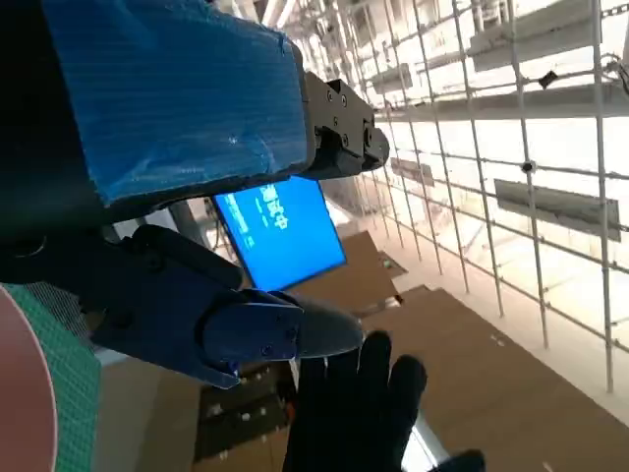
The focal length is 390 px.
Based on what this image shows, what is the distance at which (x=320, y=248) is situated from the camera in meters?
1.340

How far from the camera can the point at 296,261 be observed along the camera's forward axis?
51.99 inches

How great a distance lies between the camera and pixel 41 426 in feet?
0.856

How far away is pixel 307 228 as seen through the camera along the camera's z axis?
1310 millimetres

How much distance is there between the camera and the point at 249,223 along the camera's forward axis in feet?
4.077

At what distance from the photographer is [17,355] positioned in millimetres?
269

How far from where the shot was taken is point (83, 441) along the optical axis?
0.432 meters

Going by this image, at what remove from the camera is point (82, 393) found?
461mm
